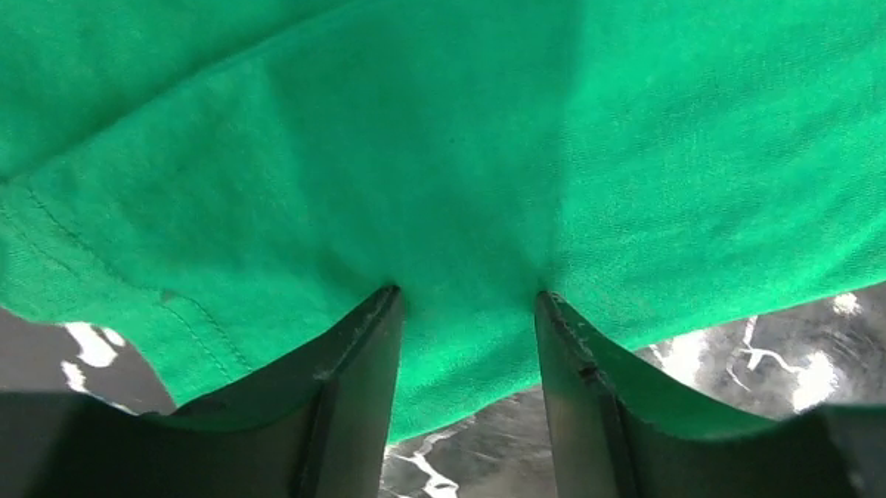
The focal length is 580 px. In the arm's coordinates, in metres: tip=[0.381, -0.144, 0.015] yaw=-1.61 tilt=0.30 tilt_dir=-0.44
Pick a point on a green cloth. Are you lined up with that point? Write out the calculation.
Green cloth: pixel (473, 93)
Where the gripper would land: (467, 306)
Gap right in the picture ≈ 0.001 m
Gap up in the picture ≈ 0.056 m
Picture right, in the arm's axes = (cos(yaw), sin(yaw)) = (cos(-1.61), sin(-1.61)) = (-0.039, -0.999)
Picture up, in the arm's axes = (-sin(yaw), cos(yaw)) = (0.999, -0.039)
Move = gap right × picture right + gap up × picture up = 0.001 × (-0.039, -0.999) + 0.056 × (0.999, -0.039) = (0.056, -0.003) m
Goal = tip + move = (0.381, -0.144) + (0.056, -0.003) = (0.437, -0.147) m
Distance to move = √(0.056² + (-0.003)²) = 0.056 m
Lined up (within 0.02 m)? 0.056 ≥ 0.02, so no
